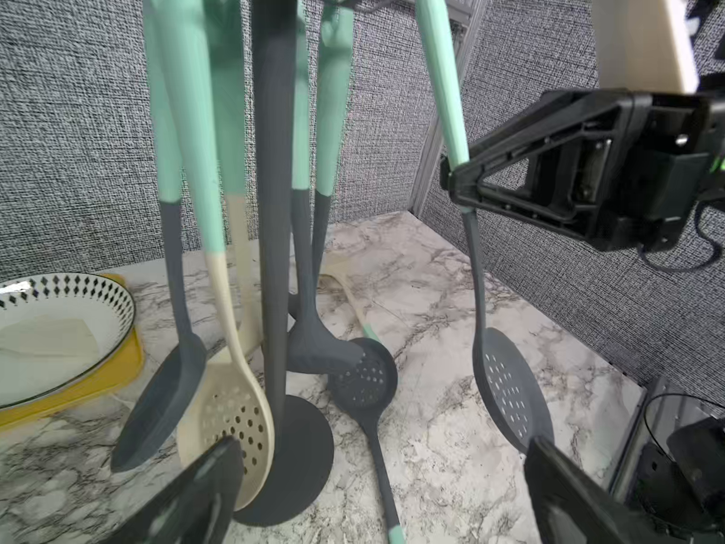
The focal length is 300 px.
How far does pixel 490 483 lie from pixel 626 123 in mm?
406

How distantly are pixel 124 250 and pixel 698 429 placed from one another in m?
0.871

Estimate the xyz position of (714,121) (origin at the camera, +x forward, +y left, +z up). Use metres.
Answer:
(0.118, -0.145, 0.058)

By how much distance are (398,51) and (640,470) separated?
82.6 centimetres

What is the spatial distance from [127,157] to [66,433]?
1.217ft

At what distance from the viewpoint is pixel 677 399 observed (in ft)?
1.806

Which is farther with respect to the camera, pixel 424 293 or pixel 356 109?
pixel 356 109

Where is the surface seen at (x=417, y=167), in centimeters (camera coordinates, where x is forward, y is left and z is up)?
(91.6, -17.1, 29.2)

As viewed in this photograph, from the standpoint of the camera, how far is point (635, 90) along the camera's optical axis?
0.139 m

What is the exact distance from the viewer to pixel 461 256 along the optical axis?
30.96 inches

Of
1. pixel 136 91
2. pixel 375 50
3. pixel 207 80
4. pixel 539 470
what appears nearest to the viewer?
pixel 539 470

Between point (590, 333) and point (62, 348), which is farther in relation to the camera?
point (590, 333)

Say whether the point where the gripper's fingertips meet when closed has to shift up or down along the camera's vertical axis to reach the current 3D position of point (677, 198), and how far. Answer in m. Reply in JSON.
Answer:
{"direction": "up", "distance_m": 0.083}

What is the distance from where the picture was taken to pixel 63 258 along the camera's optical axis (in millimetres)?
515

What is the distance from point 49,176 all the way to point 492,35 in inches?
34.53

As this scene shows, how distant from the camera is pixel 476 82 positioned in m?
0.749

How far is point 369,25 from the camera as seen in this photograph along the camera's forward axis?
0.606 meters

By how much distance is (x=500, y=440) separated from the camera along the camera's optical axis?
425 millimetres

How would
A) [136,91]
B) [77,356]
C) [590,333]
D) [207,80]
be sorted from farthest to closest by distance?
1. [590,333]
2. [136,91]
3. [77,356]
4. [207,80]

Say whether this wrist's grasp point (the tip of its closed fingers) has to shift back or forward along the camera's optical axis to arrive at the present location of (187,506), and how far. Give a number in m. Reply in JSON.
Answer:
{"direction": "back", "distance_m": 0.024}

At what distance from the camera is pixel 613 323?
2.115ft

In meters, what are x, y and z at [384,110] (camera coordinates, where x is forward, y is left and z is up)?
(0.739, -0.058, 0.365)

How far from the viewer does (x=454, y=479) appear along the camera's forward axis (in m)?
0.375

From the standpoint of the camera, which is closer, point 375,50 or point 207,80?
point 207,80

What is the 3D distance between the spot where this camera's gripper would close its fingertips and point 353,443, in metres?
0.330

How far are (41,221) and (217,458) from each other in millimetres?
610

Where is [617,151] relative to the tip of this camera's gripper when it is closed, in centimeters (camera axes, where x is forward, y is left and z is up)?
(4.2, -11.4, 10.4)
